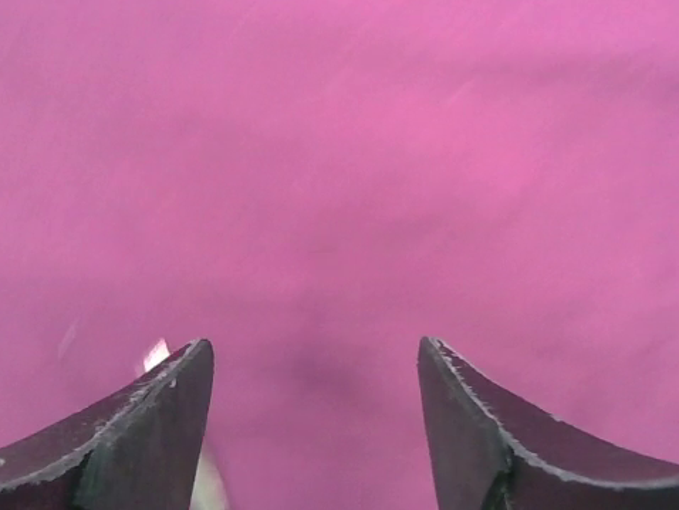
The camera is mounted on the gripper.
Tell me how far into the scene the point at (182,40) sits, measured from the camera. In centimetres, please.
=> 23.5 cm.
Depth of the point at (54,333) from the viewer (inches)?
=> 9.1 in.
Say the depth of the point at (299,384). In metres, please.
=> 0.226 m.
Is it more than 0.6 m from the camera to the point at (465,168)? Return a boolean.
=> False
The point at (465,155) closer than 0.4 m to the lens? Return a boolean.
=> True
